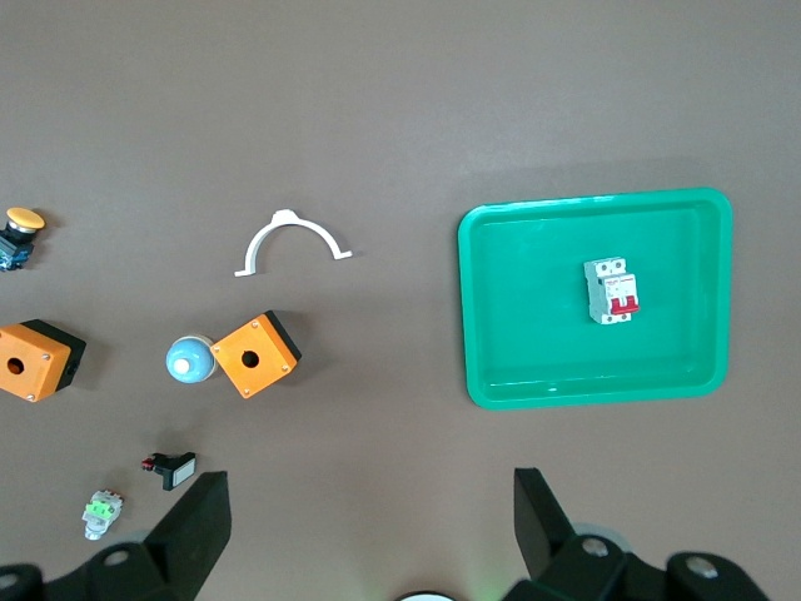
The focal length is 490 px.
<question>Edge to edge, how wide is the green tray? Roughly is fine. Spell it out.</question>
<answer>Three hundred thirty-two millimetres</answer>
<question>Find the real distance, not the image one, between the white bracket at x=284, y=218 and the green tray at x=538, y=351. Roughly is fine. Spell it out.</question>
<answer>Three hundred seventy-four millimetres</answer>
